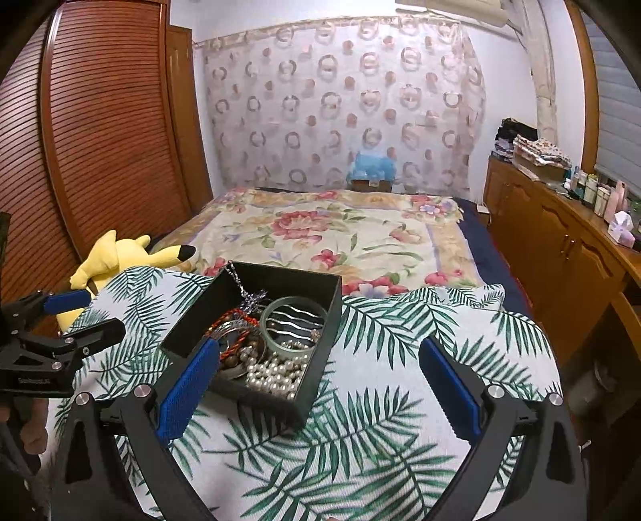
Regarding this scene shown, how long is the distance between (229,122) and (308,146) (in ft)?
2.437

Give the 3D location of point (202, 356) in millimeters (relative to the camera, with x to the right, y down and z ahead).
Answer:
(-49, 36, 92)

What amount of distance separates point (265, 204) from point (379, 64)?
4.515 feet

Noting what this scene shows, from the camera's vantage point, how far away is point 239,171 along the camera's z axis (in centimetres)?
203.9

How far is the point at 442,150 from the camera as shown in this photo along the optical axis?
1565 mm

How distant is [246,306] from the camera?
25.1cm

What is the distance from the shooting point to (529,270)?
1051 mm

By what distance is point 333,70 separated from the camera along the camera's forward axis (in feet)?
4.600

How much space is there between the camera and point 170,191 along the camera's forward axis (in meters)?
1.075

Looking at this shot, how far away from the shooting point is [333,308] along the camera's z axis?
20.9cm

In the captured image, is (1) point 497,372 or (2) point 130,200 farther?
(2) point 130,200

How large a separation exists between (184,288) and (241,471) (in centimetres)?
25.9

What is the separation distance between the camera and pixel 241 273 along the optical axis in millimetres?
263

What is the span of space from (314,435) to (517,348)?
22.8cm

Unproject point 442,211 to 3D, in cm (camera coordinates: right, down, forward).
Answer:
(61.4, -29.4, 110.3)

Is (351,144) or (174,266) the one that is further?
(351,144)

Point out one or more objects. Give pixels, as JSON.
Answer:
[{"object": "black box", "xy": [313, 383]}]

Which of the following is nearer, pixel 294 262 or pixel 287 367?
pixel 287 367
